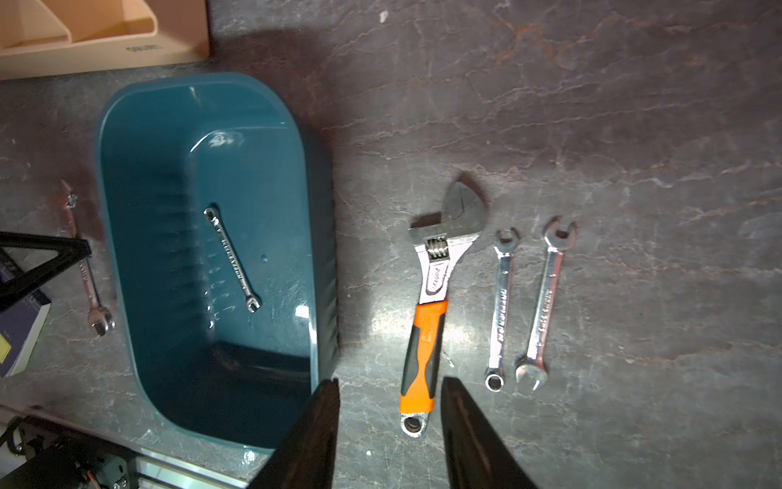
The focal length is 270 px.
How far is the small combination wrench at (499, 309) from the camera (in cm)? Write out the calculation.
Actual size ≈ 12.3 cm
Opposite edges: (491, 390), (508, 229)
Apparent size = √((508 - 491)² + (390 - 229)²) = 162 px
Distance from the camera = focal length · actual size / apparent size = 270 · 12.3 / 162 = 20.5 cm
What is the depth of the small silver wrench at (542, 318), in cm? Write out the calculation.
Actual size ≈ 10.7 cm
Opposite edges: (530, 377), (561, 229)
Apparent size = √((561 - 530)² + (377 - 229)²) = 151 px
Distance from the camera = focal length · actual size / apparent size = 270 · 10.7 / 151 = 19.1 cm
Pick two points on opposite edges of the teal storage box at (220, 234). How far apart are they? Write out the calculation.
Actual size ≈ 24.3 cm
Opposite edges: (204, 74), (241, 444)
Apparent size = √((241 - 204)² + (444 - 74)²) = 372 px
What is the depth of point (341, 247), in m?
0.23
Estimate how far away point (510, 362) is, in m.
0.22
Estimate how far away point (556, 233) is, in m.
0.19
